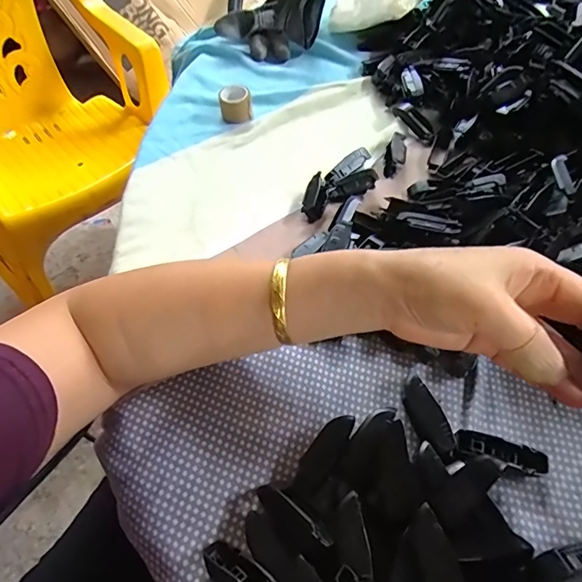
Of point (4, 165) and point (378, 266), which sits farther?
point (4, 165)

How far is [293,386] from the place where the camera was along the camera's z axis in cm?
32.0

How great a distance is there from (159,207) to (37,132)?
106.4 cm

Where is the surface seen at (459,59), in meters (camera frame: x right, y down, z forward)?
(0.183, -0.251, 0.485)

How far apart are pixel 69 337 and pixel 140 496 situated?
111mm

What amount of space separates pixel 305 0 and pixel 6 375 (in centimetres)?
50.5

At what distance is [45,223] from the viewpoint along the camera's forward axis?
102.0cm

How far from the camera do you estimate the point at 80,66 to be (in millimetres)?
2143

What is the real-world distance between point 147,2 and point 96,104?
30.71 inches

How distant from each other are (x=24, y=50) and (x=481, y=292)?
142.6 centimetres

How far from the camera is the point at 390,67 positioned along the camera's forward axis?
507mm

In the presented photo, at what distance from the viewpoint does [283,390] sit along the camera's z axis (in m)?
0.32

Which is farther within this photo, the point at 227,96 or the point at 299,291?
the point at 227,96

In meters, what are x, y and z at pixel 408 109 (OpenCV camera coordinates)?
(0.125, -0.192, 0.475)

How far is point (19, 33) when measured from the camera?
118.3cm

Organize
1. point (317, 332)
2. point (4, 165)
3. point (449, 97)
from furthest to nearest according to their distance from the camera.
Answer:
1. point (4, 165)
2. point (449, 97)
3. point (317, 332)

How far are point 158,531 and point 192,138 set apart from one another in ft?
1.23

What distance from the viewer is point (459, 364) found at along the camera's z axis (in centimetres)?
32.6

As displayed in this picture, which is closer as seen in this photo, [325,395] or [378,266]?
[378,266]

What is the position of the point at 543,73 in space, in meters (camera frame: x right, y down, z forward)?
(0.247, -0.214, 0.439)

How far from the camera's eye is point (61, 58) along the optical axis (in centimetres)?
206.8

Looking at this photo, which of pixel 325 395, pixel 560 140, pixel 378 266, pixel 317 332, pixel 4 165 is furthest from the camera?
pixel 4 165

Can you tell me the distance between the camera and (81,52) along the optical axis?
2.07 metres
